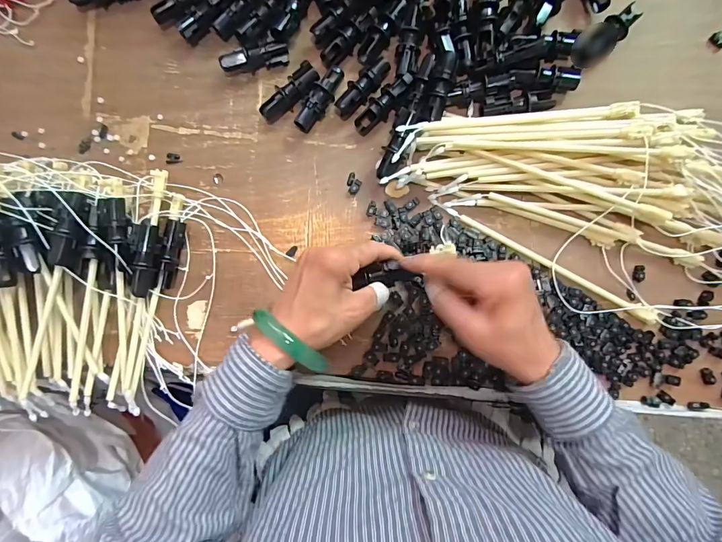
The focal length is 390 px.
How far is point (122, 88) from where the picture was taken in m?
0.394

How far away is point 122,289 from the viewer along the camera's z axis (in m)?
0.361

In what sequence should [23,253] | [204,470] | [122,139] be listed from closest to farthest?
1. [204,470]
2. [23,253]
3. [122,139]

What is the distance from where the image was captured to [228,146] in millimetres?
390

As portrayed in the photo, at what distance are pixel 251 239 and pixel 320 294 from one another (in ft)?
0.437

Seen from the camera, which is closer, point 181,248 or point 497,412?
point 181,248

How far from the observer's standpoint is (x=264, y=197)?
15.17 inches

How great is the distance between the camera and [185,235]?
385 millimetres

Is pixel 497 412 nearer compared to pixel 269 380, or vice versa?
pixel 269 380

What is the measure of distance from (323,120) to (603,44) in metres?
0.276

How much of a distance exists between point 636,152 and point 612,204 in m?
0.047

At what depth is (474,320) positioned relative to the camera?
277 millimetres

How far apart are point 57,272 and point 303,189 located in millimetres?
233

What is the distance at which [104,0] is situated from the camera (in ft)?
1.241

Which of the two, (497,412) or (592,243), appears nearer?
(592,243)

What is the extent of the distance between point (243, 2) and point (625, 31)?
0.360 meters

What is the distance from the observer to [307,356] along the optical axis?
0.932ft

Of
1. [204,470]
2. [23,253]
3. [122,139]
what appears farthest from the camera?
[122,139]

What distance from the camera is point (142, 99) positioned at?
39.2 cm

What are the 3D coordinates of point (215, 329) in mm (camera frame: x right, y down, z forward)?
(-144, 58, 381)

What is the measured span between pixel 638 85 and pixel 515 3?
144 millimetres

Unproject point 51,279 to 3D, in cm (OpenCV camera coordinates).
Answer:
(-27.6, 0.7, 34.3)

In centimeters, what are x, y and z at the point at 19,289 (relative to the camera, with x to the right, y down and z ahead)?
(-31.5, 1.7, 35.6)
